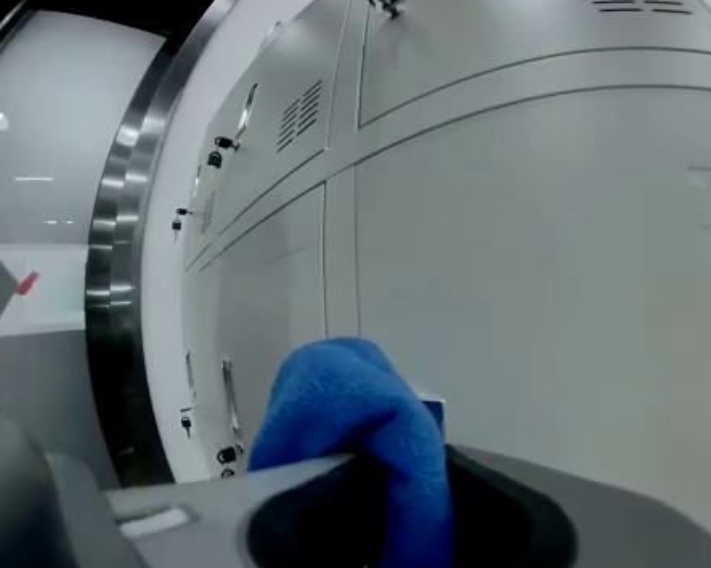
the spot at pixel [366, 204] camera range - 154 millimetres.
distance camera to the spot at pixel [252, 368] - 257 millimetres.
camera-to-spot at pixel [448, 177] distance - 116 millimetres.
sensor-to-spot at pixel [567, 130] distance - 76 millimetres.
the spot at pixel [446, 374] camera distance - 107 millimetres.
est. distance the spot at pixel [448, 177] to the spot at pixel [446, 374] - 101 millimetres.
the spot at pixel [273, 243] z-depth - 232 millimetres.
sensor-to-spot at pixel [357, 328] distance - 150 millimetres.
